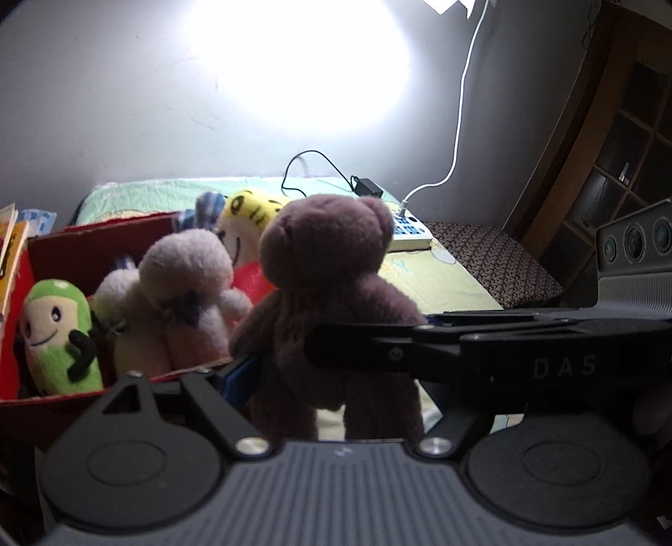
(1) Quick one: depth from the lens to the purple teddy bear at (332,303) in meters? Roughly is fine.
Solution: About 0.11 metres.
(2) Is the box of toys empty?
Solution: No, it isn't
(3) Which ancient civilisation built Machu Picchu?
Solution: Machu Picchu was built by the Inca, though in the 15th century rather than in ancient times.
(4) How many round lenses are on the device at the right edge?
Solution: Three lenses
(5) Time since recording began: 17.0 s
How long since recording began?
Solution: 17.0 s
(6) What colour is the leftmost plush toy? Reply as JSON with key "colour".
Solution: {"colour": "green"}
